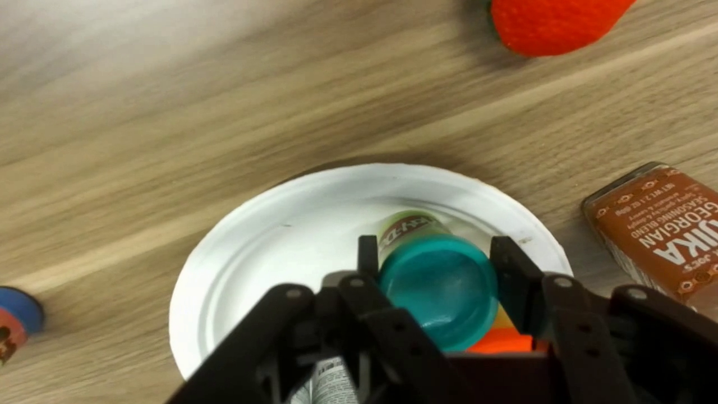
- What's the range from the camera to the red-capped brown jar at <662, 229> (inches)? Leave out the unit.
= 6.6
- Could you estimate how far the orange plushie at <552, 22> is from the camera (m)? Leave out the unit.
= 0.133
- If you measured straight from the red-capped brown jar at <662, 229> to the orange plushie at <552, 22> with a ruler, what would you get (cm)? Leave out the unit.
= 9.8
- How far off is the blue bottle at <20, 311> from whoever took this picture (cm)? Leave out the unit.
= 21.4
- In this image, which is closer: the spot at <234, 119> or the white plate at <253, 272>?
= spot at <234, 119>
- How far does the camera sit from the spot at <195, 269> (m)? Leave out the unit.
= 0.198
